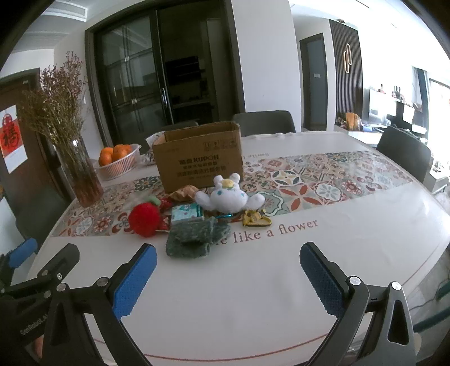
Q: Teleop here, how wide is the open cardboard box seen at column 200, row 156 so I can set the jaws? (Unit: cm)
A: 22.7 centimeters
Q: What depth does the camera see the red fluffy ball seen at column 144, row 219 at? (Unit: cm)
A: 32.8 centimeters
